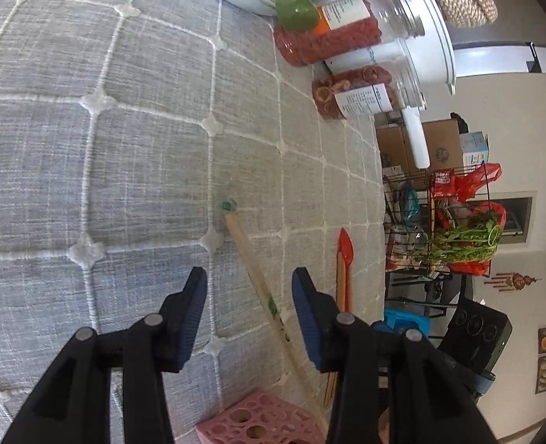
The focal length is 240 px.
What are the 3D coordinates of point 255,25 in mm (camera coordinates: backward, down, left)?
(-167, -182, 11)

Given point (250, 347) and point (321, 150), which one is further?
point (321, 150)

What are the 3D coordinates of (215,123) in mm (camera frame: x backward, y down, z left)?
(-138, -62, 35)

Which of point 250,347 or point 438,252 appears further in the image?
point 438,252

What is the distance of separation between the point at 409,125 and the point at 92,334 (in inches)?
19.12

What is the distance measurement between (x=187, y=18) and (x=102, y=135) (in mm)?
108

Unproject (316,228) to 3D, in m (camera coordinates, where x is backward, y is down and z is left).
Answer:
(-0.236, 0.007, -0.043)

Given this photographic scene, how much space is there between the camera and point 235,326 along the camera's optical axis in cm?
15.2

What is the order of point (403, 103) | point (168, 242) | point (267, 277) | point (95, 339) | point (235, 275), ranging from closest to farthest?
point (95, 339) → point (168, 242) → point (235, 275) → point (267, 277) → point (403, 103)

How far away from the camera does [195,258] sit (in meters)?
0.128

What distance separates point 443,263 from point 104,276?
2.198 ft

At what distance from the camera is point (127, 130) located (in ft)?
0.310

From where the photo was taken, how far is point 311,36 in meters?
0.172

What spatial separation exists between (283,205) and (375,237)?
27.8cm

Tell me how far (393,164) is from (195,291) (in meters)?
1.078

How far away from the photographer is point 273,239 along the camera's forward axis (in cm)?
18.3

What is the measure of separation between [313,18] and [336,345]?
0.625 feet

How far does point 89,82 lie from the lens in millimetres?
74

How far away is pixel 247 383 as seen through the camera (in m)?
0.160

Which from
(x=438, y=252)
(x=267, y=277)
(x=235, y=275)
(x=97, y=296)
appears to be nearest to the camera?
(x=97, y=296)

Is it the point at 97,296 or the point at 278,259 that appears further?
the point at 278,259

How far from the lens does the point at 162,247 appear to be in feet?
0.368

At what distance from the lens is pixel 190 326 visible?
81 mm
